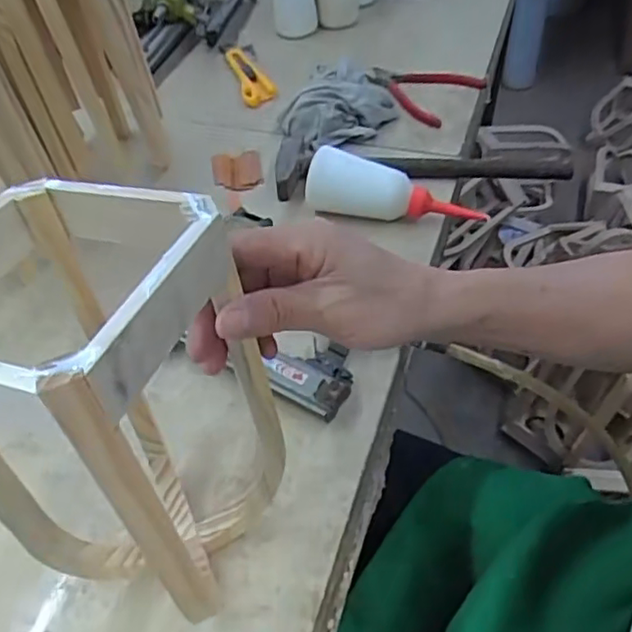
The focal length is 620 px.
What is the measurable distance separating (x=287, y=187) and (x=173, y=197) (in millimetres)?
377

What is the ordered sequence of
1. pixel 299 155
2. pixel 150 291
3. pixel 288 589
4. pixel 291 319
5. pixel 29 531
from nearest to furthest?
pixel 150 291 < pixel 291 319 < pixel 29 531 < pixel 288 589 < pixel 299 155

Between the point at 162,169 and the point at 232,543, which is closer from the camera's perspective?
the point at 232,543

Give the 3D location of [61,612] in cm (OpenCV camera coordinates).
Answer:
(-16.7, 19.5, 40.7)

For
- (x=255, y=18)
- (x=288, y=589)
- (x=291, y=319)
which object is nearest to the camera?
(x=291, y=319)

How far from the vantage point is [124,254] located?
1.064ft

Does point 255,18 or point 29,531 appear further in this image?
point 255,18

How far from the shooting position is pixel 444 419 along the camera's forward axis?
1.173 m

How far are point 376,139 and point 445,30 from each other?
1.388 ft

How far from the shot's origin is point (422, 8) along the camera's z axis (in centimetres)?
93.3

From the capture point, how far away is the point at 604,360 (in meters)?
0.389

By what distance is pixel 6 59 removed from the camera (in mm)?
560

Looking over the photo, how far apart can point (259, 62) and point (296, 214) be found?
0.331 m

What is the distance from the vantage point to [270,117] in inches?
30.30

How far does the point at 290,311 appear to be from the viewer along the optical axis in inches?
11.81

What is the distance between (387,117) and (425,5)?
1.049ft

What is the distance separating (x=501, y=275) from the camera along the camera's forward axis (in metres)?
0.353

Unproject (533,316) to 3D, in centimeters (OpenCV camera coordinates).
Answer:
(12.3, 0.0, 35.1)

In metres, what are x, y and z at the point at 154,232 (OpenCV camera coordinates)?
(-0.080, -0.041, 0.306)

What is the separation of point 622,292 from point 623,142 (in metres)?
1.520

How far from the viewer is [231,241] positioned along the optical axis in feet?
0.977

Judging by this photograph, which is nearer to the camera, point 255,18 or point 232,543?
point 232,543

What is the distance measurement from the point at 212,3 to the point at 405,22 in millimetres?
297
